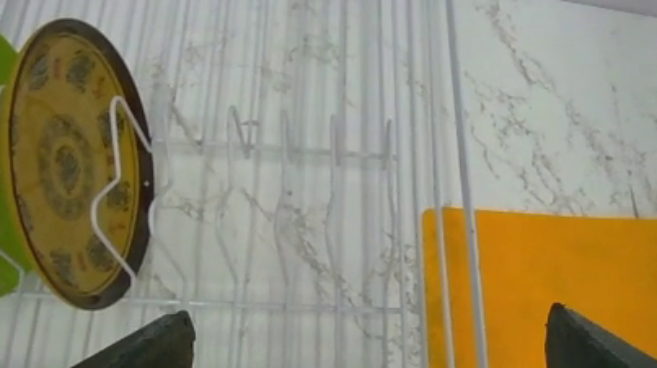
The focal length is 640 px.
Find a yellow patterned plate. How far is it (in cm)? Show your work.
Position in the image: (56, 124)
Edge pixels: (76, 20), (76, 305)
Size in pixels = 305 - 20 = 285 px
Real size ≈ 14.5 cm
Distance = focal length * real size / size in pixels = 640 * 14.5 / 285 = 32.6 cm
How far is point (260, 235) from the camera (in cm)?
42.5
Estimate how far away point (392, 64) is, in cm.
50.4
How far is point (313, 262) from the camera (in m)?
0.42
